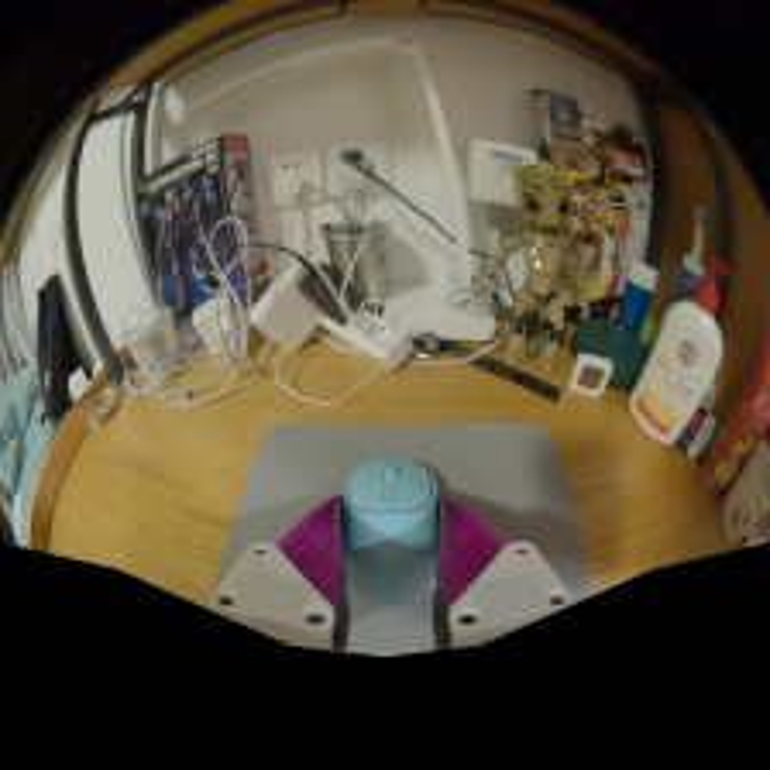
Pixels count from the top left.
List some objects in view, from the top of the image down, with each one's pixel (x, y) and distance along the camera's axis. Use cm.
1. stainless steel cup: [369, 280]; 35.3 cm
2. white power adapter: [283, 314]; 32.5 cm
3. wooden robot figurine: [537, 317]; 30.4 cm
4. white power adapter: [218, 324]; 28.9 cm
5. white cable: [383, 331]; 31.1 cm
6. teal container: [627, 355]; 27.4 cm
7. small white square frame: [582, 362]; 26.3 cm
8. black ruler: [544, 390]; 28.7 cm
9. gray mouse pad: [510, 476]; 21.3 cm

